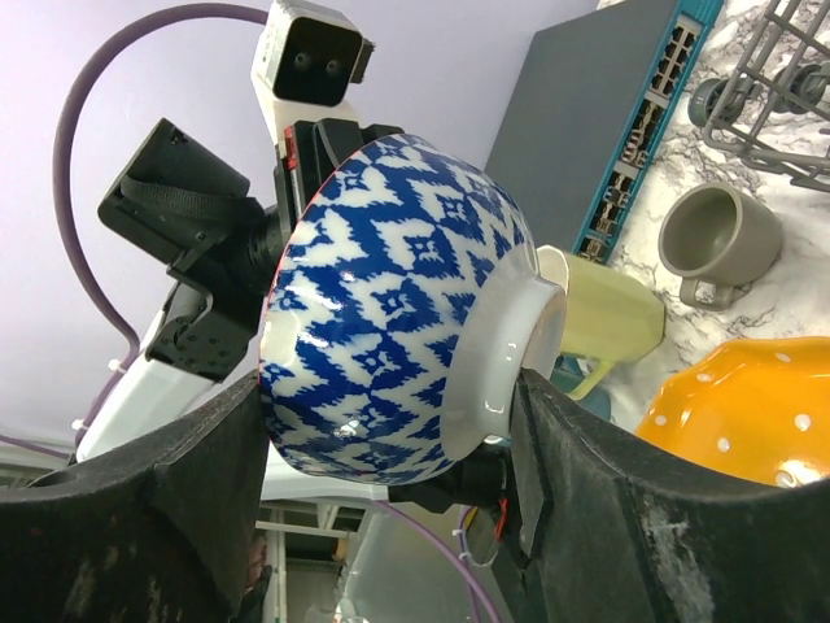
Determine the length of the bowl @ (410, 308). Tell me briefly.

Measured end to end, the bowl @ (410, 308) is approximately 3.8 inches.

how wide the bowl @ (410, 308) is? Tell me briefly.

The true width of the bowl @ (410, 308) is 2.6 inches.

